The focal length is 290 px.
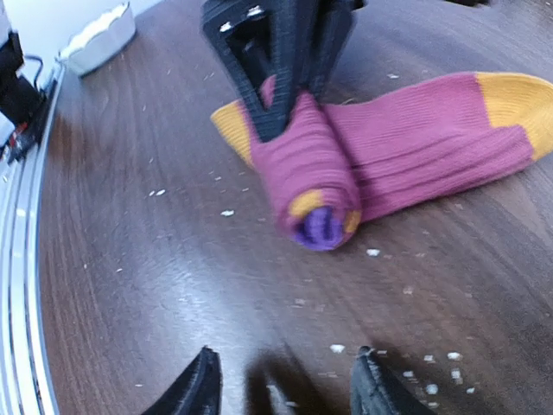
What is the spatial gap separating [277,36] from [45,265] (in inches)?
8.51

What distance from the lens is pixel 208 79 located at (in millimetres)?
216

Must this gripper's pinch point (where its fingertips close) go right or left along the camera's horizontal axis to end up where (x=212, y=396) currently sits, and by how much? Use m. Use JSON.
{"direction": "left", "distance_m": 0.023}

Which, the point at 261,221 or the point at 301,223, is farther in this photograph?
the point at 261,221

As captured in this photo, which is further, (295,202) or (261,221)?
(261,221)

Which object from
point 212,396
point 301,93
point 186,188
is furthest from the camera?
point 186,188

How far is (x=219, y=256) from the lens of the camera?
0.440ft

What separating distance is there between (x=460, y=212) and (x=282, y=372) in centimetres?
10.1

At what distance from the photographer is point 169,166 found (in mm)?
175

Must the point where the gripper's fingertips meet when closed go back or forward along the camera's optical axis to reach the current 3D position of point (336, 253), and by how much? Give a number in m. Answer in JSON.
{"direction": "forward", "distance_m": 0.028}

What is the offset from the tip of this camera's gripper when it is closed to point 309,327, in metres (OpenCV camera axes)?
(0.010, -0.007, 0.016)

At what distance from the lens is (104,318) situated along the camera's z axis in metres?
0.133

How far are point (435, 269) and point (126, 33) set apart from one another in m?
0.450

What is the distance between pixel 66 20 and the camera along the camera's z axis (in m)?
0.392

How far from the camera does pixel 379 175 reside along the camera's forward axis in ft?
0.413

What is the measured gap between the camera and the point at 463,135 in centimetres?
11.9

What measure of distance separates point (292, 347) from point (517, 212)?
0.117 meters

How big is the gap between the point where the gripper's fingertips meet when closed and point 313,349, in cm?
1.6

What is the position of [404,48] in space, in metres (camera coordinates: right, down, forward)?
(0.090, -0.113, 0.178)

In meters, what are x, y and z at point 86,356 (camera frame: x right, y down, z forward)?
(-0.108, 0.084, 0.123)

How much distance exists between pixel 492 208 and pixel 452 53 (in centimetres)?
12.7

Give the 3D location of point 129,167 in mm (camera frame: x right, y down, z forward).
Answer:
(-107, -27, 188)

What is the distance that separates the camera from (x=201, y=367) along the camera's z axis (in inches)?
3.05

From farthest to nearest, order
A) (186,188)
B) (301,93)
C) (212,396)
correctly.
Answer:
(186,188), (301,93), (212,396)

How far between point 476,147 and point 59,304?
0.837 ft

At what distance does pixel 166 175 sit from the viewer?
0.563 ft
